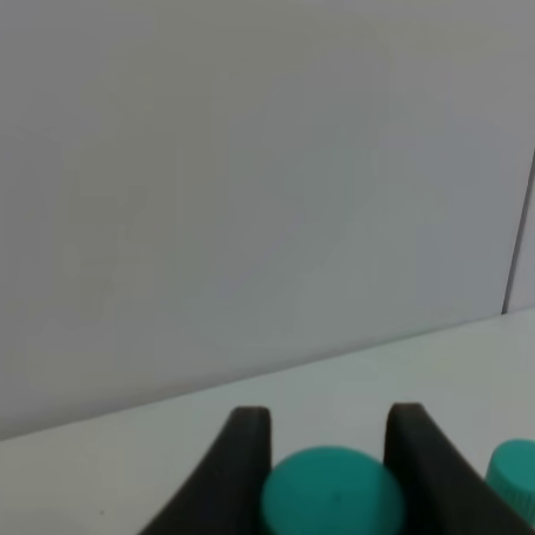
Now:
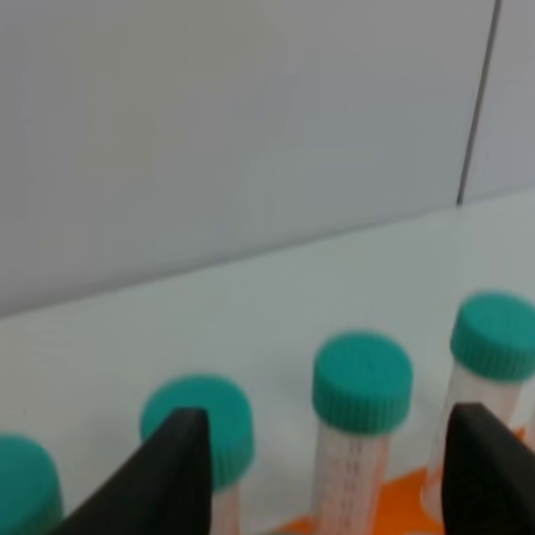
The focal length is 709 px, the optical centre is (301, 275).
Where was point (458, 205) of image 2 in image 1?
[503, 314]
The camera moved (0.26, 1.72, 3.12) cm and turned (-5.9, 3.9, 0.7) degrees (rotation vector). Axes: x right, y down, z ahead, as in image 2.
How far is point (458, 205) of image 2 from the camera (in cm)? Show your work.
In image 1: (503, 314)
Lens distortion: small
Without the rotation = (503, 314) rotated by (5.9, -3.9, -0.7) degrees = (452, 239)
Disparity in y = 239 - 205 = 34 px
Pixels from centre = 239 - 275 = -36 px
Depth = (focal length * move down - pixels from centre * move ahead) / disparity = (709 * 1.72 - (-36) * 3.12) / 34 = (1219.48 - (-112.32)) / 34 = 1331.8 / 34 = 39.2 cm
